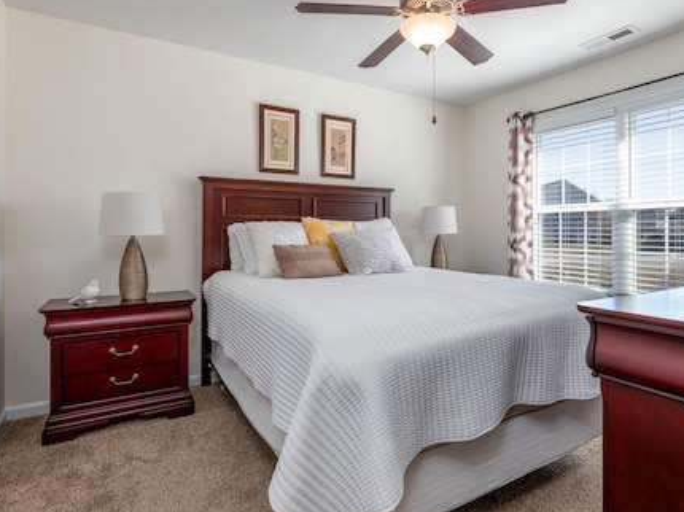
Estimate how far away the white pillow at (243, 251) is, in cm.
312.3
